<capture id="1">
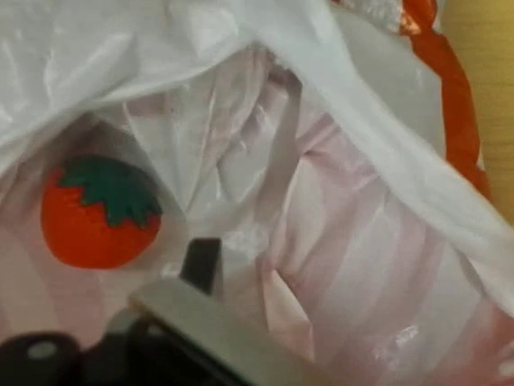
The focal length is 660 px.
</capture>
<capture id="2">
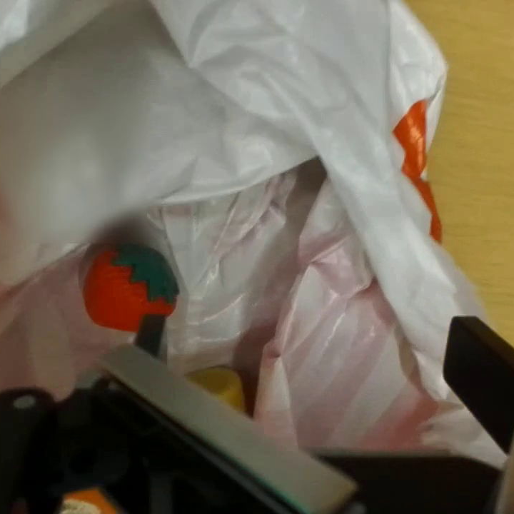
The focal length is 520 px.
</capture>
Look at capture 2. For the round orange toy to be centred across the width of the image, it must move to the right.
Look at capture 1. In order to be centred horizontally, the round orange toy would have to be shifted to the right.
